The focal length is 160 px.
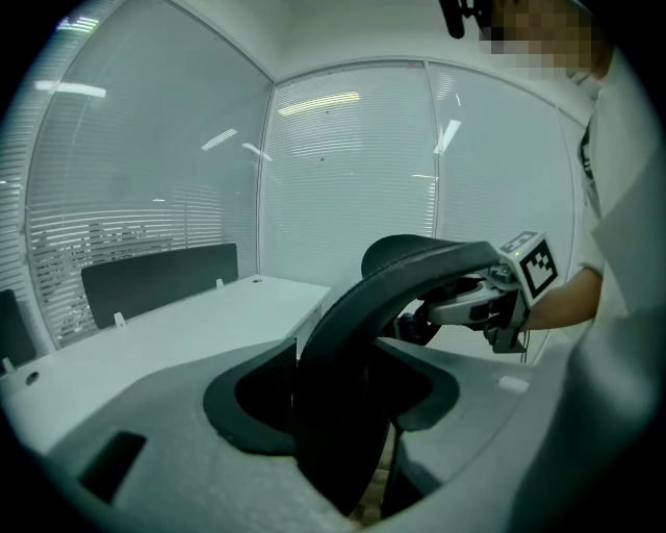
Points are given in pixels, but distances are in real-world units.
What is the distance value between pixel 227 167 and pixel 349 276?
102.9 centimetres

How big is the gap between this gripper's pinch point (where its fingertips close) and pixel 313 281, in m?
0.953

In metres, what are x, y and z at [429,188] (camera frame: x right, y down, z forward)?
(0.540, -0.411, 0.757)

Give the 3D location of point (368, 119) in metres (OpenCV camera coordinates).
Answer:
(0.223, -0.894, 0.769)

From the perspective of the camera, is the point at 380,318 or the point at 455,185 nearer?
the point at 380,318

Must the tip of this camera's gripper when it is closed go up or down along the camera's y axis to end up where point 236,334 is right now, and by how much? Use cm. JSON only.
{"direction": "down", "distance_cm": 19.8}

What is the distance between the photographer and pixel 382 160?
0.801 m

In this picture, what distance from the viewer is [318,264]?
3.340 feet

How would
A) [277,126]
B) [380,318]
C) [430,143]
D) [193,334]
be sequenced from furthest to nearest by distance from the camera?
[277,126]
[430,143]
[193,334]
[380,318]

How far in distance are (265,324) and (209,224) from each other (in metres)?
0.657

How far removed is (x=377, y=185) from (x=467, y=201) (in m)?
0.539

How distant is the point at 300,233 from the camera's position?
3.350 ft

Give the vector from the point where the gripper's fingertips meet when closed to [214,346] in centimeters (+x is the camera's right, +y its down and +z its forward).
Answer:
(-38.1, 21.3, 28.2)

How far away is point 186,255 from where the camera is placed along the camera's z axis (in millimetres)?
606

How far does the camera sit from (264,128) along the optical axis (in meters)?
0.962

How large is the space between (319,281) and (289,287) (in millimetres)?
203

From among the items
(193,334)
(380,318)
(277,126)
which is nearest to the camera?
(380,318)

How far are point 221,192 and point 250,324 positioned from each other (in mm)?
779

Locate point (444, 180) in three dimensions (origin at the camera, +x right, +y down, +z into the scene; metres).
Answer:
(0.633, -0.462, 0.723)

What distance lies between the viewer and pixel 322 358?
74 millimetres

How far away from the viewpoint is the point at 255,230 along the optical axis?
3.640ft

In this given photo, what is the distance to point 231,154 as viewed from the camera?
0.774m

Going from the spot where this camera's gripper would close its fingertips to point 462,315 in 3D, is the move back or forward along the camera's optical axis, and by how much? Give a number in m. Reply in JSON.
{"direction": "forward", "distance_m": 0.021}

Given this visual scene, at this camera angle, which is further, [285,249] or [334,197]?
[285,249]

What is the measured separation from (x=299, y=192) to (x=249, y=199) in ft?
1.231

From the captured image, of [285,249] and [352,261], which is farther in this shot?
[285,249]

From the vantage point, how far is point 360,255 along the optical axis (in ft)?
3.045
